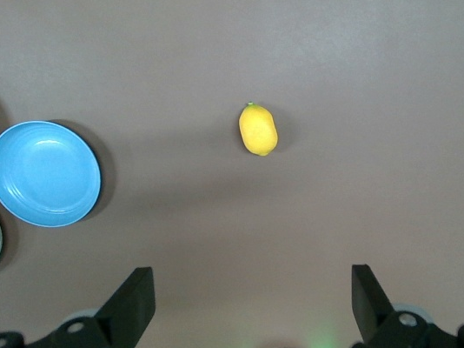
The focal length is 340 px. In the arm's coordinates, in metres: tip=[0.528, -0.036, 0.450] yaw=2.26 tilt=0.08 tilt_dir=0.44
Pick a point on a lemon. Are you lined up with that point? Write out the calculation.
Lemon: at (257, 126)
Spot straight below the gripper: (271, 137)
Error right in the picture ≈ -0.022 m
Error up in the picture ≈ 0.018 m
Picture right, in the arm's axes = (cos(yaw), sin(yaw)) = (cos(2.26), sin(2.26)) = (-0.636, 0.772)
Picture up, in the arm's axes = (-sin(yaw), cos(yaw)) = (-0.772, -0.636)
Move = error right * picture right + error up * picture up = -0.022 * (-0.636, 0.772) + 0.018 * (-0.772, -0.636) = (0.000, -0.028) m
Goal = tip + move = (0.528, -0.036) + (0.000, -0.028) = (0.528, -0.064) m
Length of the move = sqrt(0.000^2 + (-0.028)^2) = 0.028 m
Lined up (within 0.02 m)? 0.028 >= 0.02, so no
